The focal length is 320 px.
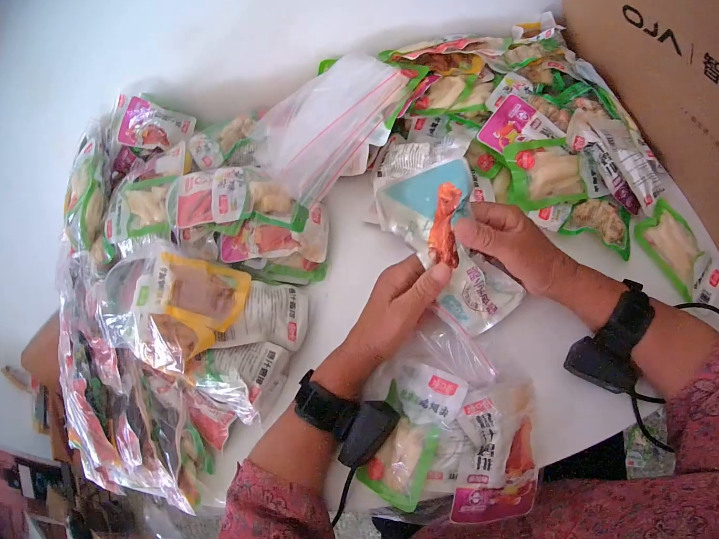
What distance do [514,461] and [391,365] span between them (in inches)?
5.95

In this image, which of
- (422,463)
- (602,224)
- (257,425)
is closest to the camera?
(422,463)

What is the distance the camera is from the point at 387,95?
0.366 m

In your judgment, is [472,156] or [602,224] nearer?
[602,224]

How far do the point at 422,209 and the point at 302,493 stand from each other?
283 millimetres

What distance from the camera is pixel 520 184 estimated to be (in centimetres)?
31.6

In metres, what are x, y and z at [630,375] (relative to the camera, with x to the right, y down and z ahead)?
(0.234, 0.098, 0.198)

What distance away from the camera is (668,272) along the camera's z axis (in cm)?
22.7

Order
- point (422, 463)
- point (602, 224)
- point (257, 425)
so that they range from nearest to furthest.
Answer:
1. point (422, 463)
2. point (602, 224)
3. point (257, 425)

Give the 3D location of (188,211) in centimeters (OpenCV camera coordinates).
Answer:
(-21.3, -6.8, 35.3)

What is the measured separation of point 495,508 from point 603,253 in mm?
280

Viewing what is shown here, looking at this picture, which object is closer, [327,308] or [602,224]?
[602,224]

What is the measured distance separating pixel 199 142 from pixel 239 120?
7.3cm

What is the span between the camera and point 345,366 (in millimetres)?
279

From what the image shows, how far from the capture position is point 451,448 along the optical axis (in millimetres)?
239

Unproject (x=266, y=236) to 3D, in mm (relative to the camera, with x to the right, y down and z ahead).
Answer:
(-112, -39, 375)

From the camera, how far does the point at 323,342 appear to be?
0.376 m

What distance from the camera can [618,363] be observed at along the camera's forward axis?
203 mm

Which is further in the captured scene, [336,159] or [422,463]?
[336,159]

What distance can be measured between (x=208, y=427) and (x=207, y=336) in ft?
0.493

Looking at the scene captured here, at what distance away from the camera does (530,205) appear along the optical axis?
1.026 feet

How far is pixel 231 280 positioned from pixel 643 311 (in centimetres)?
41.1

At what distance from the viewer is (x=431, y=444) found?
24.0 centimetres
